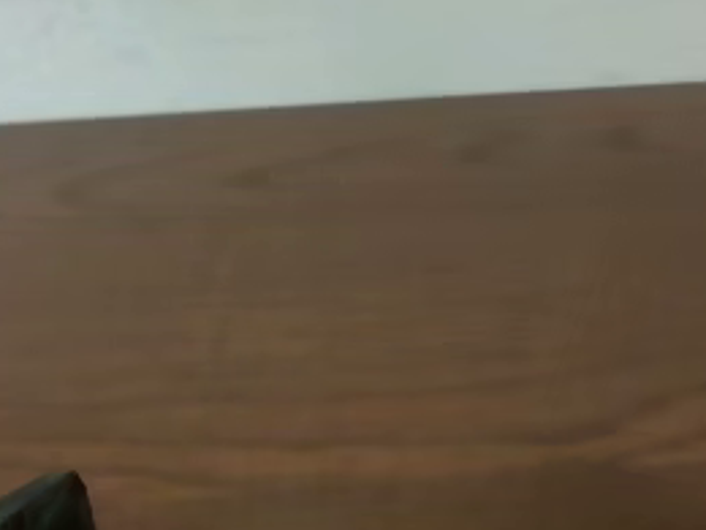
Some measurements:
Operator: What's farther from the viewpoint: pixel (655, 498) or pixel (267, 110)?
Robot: Pixel (267, 110) is farther.
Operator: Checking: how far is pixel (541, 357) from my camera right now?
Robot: The camera is 0.371 meters from pixel (541, 357).
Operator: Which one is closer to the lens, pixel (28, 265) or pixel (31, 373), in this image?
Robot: pixel (31, 373)
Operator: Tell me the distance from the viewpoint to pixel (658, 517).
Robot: Depth: 0.293 meters.
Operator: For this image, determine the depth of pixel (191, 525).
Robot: 0.328 meters.
